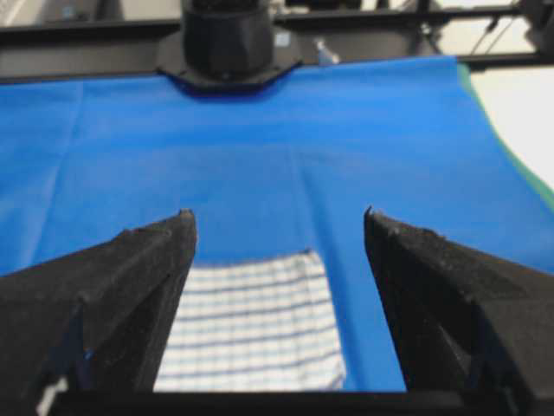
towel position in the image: (255, 324)
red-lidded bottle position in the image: no red-lidded bottle visible
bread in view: no
